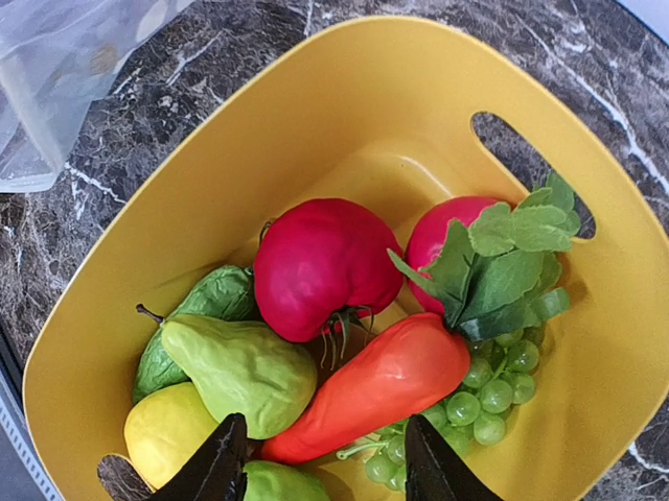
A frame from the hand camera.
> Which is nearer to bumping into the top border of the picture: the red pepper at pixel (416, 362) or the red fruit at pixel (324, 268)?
The red fruit.
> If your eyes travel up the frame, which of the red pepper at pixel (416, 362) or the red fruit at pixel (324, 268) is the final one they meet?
The red fruit.
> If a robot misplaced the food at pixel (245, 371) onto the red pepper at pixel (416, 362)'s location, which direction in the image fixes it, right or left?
Left.
